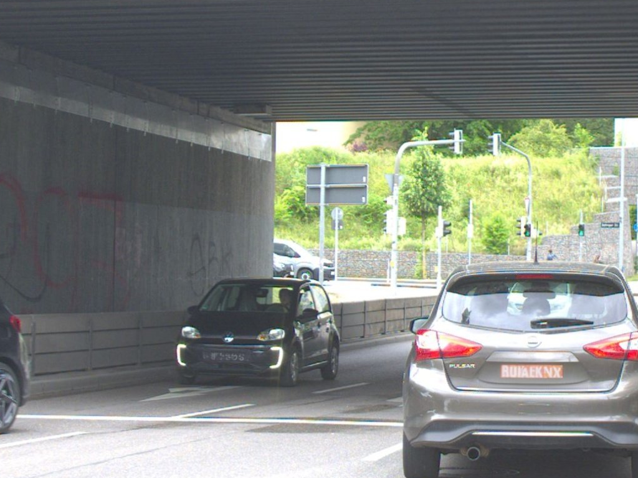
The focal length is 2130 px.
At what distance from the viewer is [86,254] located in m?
34.7

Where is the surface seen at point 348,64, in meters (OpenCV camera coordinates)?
(0.48, -2.81, 34.58)

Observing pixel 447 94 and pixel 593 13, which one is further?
pixel 447 94

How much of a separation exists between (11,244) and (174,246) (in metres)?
7.67

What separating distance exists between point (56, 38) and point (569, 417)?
19264mm

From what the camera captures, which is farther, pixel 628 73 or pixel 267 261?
pixel 267 261

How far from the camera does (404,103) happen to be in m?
41.8

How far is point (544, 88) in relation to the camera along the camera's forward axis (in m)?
38.3

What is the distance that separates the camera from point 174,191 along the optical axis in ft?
128

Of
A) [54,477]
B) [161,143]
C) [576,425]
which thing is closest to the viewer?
[576,425]

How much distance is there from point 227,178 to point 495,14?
48.0 feet

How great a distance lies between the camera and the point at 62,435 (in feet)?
62.0

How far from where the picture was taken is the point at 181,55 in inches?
1313

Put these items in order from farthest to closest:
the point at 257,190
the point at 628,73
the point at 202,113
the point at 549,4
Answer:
the point at 257,190 > the point at 202,113 > the point at 628,73 > the point at 549,4

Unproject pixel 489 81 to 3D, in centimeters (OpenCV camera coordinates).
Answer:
(296, -272, 3711)

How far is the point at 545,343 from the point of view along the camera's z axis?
1345cm

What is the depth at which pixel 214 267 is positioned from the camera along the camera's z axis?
41.5 meters

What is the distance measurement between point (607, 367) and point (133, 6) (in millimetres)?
15722

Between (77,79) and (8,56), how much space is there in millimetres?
2786

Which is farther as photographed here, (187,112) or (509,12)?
(187,112)

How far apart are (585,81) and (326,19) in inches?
352

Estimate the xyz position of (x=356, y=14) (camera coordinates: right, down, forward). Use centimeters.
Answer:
(50, -297, 2848)

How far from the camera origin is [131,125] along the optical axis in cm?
3679
